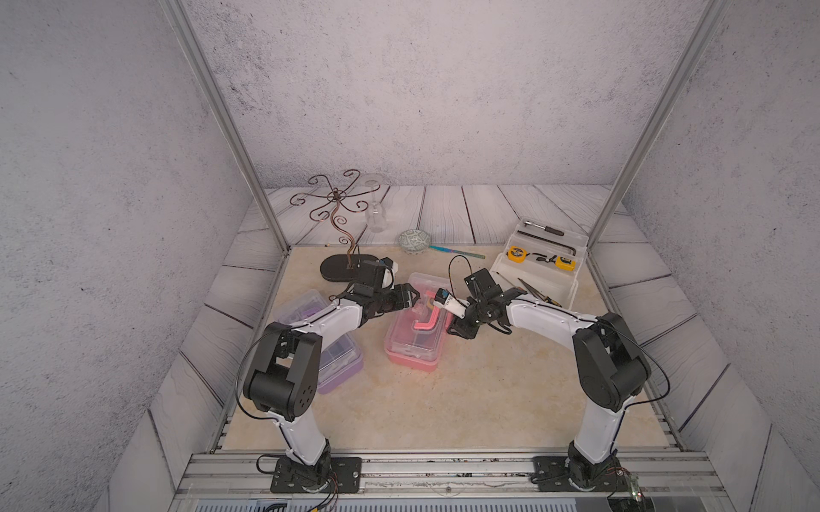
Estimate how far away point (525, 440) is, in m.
0.797
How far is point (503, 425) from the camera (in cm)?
82.2
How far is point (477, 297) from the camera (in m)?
0.756
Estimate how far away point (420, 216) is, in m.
1.180
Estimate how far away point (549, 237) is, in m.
1.111
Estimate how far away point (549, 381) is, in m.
0.896
